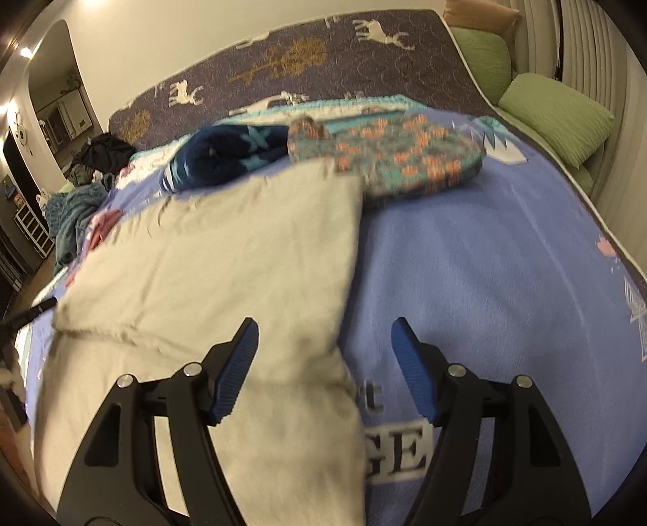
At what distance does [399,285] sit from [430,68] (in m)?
1.004

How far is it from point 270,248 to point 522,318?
20.5cm

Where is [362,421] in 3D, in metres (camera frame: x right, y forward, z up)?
(0.021, 0.110, -0.088)

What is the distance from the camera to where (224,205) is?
27.7 centimetres

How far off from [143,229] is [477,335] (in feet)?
1.357

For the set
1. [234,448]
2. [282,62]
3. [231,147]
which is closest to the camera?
[234,448]

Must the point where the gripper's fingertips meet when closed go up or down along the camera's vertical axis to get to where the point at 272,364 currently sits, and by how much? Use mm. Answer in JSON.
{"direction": "down", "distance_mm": 29}

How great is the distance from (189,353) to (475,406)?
6.99 inches

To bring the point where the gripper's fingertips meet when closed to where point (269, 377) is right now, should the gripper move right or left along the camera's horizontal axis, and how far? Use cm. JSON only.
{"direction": "left", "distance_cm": 3.3}

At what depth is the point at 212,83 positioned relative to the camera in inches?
34.28

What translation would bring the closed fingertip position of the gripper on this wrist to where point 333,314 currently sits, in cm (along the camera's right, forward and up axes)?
(0.4, 1.5, 0.2)

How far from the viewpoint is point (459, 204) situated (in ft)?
0.719

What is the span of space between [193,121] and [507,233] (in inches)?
46.64

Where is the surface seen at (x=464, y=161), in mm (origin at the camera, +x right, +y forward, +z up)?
(144, 212, 98)

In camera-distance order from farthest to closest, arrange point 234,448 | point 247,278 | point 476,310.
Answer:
1. point 247,278
2. point 476,310
3. point 234,448

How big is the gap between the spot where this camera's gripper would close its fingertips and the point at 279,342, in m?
0.037

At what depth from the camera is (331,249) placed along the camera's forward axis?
0.188 meters

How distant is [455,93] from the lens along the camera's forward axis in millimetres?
679

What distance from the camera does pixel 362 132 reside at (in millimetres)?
345

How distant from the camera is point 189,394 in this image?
0.059 metres

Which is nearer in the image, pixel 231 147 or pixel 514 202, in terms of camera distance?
pixel 514 202

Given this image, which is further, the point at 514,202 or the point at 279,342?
the point at 514,202

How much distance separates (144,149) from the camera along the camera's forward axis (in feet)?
3.019

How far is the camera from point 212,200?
29.2cm

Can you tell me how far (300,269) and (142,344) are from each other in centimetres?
15.7

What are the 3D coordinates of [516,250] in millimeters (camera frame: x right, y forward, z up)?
(171, 173, 6)

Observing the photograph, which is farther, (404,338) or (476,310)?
(476,310)
